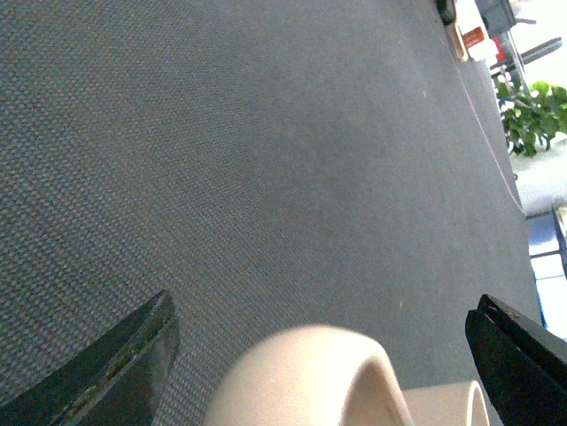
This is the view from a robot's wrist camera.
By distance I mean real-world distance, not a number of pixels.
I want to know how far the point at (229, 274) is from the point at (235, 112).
Roughly 8.6 centimeters
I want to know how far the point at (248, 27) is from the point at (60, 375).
Roughly 21.2 centimeters
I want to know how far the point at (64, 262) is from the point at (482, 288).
Roughly 47.0 centimeters
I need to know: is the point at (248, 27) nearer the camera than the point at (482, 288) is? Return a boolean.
True
